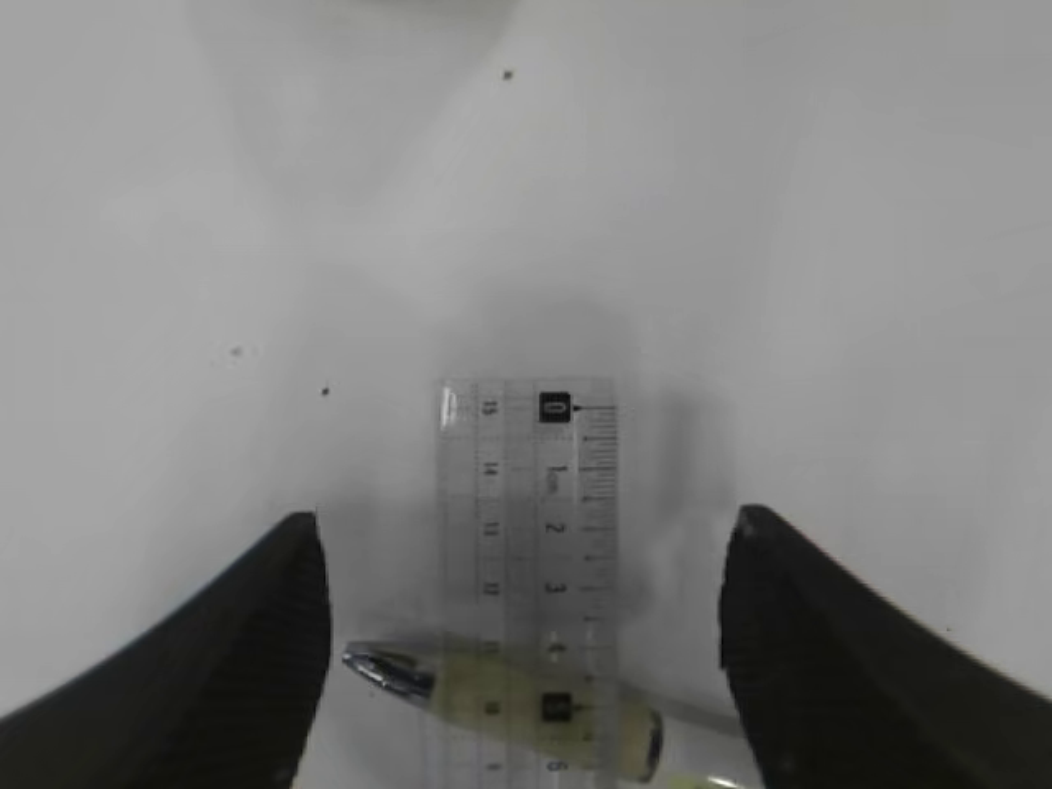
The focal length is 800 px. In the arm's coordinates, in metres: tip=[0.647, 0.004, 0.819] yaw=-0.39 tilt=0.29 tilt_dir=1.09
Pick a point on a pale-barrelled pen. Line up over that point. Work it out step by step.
Pale-barrelled pen: at (510, 707)
Spot straight below the gripper: (515, 487)
Error right in the image ~ -0.001 m
Error up in the image ~ -0.035 m
Image right, in the arm's axes = (cos(yaw), sin(yaw)) = (cos(-0.39), sin(-0.39)) = (0.925, -0.380)
Image up, in the arm's axes = (-sin(yaw), cos(yaw)) = (0.380, 0.925)
Move = error right * image right + error up * image up = -0.001 * (0.925, -0.380) + (-0.035) * (0.380, 0.925) = (-0.014, -0.032) m
New position = tip + move = (0.647, 0.004) + (-0.014, -0.032) = (0.633, -0.028) m
Distance to move = sqrt((-0.014)**2 + (-0.032)**2) = 0.035 m
Lined up already (within 0.02 m)? 0.035 >= 0.02, so no
